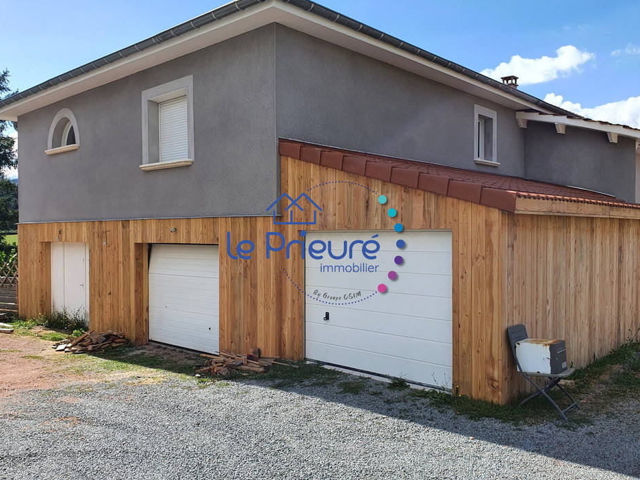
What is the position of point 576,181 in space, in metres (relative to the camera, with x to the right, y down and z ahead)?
(6.84, -1.57, 13.70)

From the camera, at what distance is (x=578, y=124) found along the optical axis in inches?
513

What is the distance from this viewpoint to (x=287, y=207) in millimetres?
8466

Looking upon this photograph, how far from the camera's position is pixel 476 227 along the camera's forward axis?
6.33m

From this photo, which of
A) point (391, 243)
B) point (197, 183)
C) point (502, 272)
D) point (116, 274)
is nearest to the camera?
point (502, 272)

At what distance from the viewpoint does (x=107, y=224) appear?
11593 millimetres

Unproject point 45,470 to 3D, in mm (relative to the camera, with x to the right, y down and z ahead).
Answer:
(-2545, 2139, 4754)

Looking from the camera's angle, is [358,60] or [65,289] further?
[65,289]

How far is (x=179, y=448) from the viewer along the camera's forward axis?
525 centimetres

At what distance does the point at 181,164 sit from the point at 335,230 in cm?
370

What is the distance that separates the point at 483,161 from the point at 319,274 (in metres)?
6.62

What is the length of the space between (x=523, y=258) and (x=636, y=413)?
2258mm

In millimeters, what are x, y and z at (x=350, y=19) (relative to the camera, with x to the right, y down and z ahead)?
(503, -3599, 8369)

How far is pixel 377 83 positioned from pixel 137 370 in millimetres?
6941

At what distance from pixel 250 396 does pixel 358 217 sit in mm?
2958

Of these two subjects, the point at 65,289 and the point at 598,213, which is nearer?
the point at 598,213

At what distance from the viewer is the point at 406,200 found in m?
7.03

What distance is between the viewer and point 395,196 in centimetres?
716

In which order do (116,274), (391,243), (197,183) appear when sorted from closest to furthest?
1. (391,243)
2. (197,183)
3. (116,274)

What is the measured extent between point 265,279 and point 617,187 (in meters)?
10.4

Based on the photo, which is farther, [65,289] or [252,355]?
[65,289]

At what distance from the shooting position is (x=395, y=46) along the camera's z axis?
946 cm

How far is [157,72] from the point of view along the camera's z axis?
1036 centimetres
